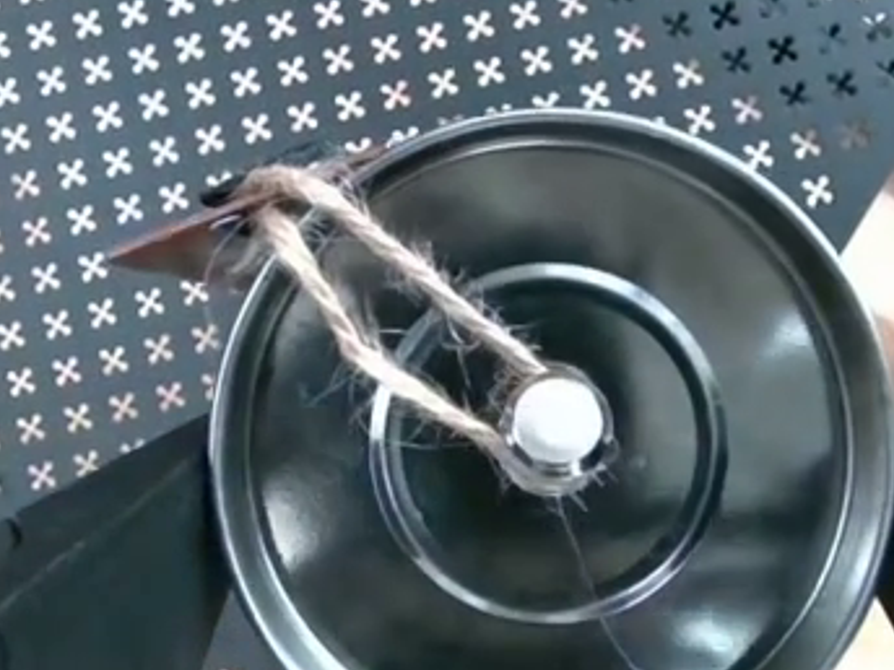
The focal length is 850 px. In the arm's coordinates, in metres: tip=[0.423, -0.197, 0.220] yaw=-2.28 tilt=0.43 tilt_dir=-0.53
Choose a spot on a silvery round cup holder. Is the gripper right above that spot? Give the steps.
Silvery round cup holder: at (557, 437)
Where the gripper would land: (557, 442)
Error right in the picture ≈ -0.001 m
Error up in the picture ≈ 0.002 m
Picture right, in the arm's axes = (cos(yaw), sin(yaw)) = (cos(-2.28), sin(-2.28)) = (-0.651, -0.759)
Picture up, in the arm's axes = (-sin(yaw), cos(yaw)) = (0.759, -0.651)
Move = error right × picture right + error up × picture up = -0.001 × (-0.651, -0.759) + 0.002 × (0.759, -0.651) = (0.002, -0.001) m
Target = tip + move = (0.423, -0.197) + (0.002, -0.001) = (0.425, -0.198) m
Length of the move = √(0.002² + (-0.001)²) = 0.002 m
Lined up (within 0.02 m)? 0.002 < 0.02, so yes
